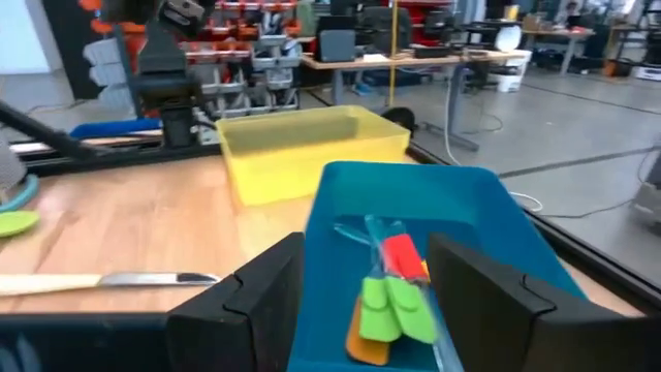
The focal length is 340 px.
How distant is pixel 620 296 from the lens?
28.9cm

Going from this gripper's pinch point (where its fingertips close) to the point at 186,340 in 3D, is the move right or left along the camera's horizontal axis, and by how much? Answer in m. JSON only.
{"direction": "left", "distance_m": 0.027}

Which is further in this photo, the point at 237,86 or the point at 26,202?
the point at 237,86

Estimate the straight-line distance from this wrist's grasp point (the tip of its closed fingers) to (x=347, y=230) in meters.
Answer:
0.267

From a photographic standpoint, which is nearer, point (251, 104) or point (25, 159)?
point (25, 159)

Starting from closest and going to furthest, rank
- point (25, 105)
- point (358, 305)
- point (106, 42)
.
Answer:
point (358, 305)
point (106, 42)
point (25, 105)

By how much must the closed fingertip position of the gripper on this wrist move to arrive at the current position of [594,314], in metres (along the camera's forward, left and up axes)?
(-0.053, -0.034, -0.003)

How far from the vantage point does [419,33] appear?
11.529 ft

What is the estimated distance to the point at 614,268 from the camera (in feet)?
0.974

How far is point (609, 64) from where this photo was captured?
4.554 m

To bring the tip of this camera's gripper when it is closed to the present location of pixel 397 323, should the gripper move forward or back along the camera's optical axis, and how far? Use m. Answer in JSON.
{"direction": "forward", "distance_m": 0.129}

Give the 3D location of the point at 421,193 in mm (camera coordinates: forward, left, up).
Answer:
(380, -102, -6)

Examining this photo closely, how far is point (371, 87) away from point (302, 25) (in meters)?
1.344

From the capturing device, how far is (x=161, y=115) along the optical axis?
1.744 ft

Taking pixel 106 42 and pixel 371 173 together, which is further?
pixel 106 42

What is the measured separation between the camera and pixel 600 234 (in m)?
1.802

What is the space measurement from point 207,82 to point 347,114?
67.26 inches

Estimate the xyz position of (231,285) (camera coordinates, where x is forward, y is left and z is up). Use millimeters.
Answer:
(69, 21, -20)

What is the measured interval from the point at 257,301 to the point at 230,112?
2196 millimetres

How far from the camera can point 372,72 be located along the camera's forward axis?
3.170 meters

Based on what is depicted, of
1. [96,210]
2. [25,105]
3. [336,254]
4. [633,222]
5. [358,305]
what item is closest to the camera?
[358,305]

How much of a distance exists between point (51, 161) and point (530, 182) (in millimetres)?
2602

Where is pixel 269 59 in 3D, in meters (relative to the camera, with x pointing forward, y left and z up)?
(1.993, 0.377, 0.772)

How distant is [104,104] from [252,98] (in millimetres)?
1171

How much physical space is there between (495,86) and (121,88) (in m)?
4.079

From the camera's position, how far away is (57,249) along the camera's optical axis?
0.348 metres

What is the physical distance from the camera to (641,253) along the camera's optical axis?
1.661 m
